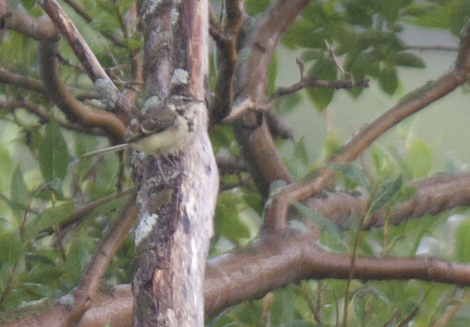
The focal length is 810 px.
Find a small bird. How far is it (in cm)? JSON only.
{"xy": [160, 126], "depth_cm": 97.0}
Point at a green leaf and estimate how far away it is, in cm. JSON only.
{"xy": [53, 153], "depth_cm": 103.1}
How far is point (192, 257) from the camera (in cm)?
79.7
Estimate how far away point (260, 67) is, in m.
1.23
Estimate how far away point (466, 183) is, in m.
1.23
